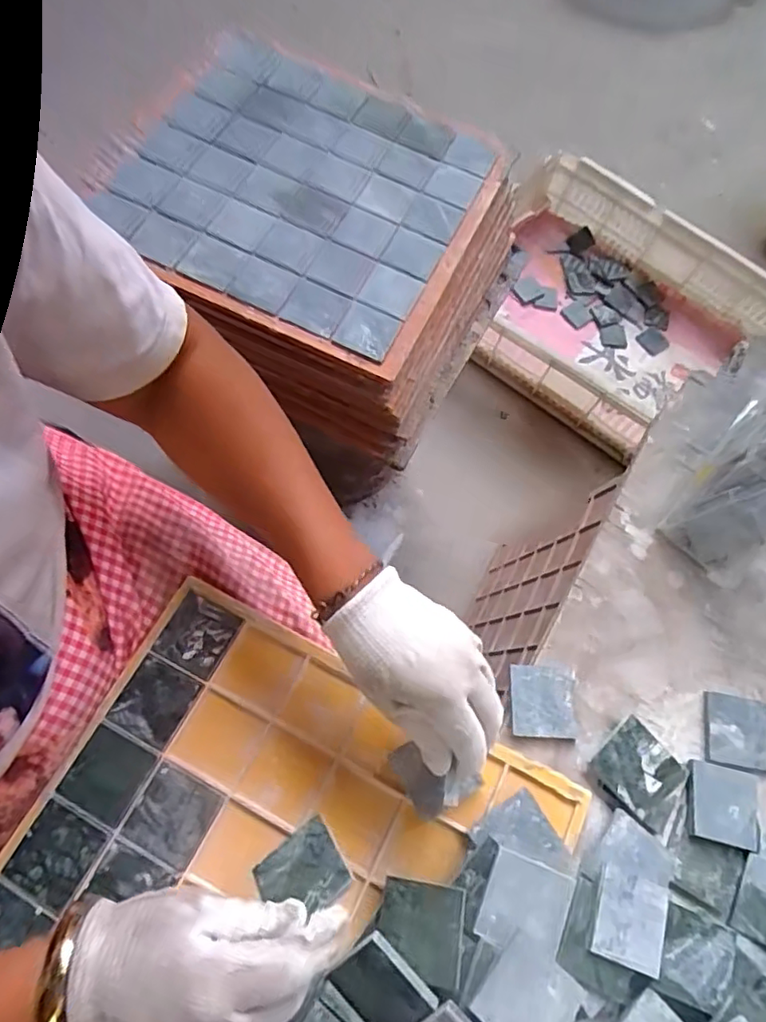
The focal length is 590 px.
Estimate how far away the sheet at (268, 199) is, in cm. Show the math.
Edges: (153, 124), (439, 264)
Real span ≈ 29.1 cm
Span in the image = √((439 − 153)² + (264 − 124)²) = 318 px
Distance from the camera = focal length × real span / span in the image = 590 × 29.1 / 318 = 54.0 cm
